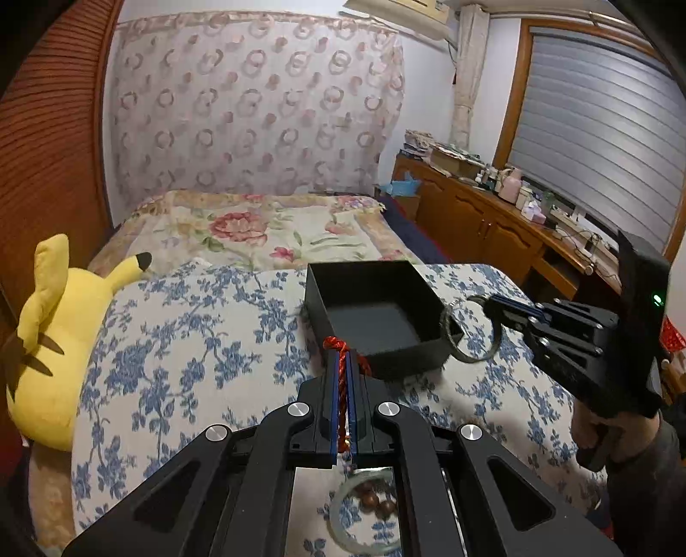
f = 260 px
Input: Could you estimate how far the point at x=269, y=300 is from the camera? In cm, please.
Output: About 30.9 cm from the camera.
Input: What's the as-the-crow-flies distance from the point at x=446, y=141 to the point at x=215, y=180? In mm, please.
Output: They're about 1973 mm apart.
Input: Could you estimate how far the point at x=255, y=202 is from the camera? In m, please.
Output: Maybe 1.240 m.
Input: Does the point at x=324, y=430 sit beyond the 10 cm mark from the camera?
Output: No.
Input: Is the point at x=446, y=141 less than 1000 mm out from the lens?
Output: No.
